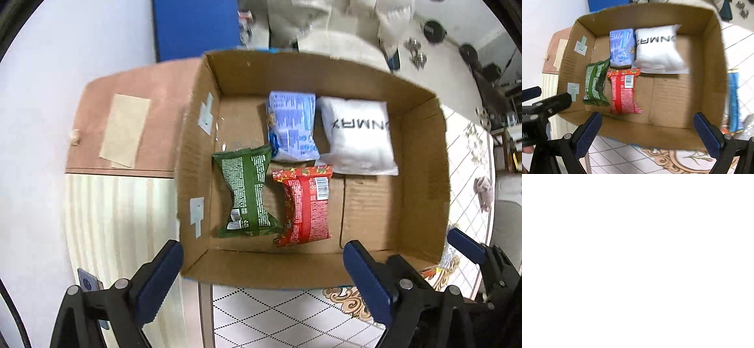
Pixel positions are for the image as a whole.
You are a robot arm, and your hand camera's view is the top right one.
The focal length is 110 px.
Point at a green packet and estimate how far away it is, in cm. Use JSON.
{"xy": [595, 84], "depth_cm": 23.5}
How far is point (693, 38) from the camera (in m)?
0.253
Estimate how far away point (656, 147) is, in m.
0.140
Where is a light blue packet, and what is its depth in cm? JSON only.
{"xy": [622, 50], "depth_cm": 24.3}
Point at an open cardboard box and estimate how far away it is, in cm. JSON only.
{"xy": [712, 71], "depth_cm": 19.2}
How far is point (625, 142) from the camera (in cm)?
14.8
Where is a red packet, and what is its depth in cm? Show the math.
Location: (623, 93)
Edges: (623, 70), (625, 114)
Size in the image = sqrt((625 - 623)^2 + (114 - 70)^2) = 44 px
Physical size ≈ 10.2 cm
Depth = focal length * physical size / size in the image = 110 * 10.2 / 44 = 25.5 cm
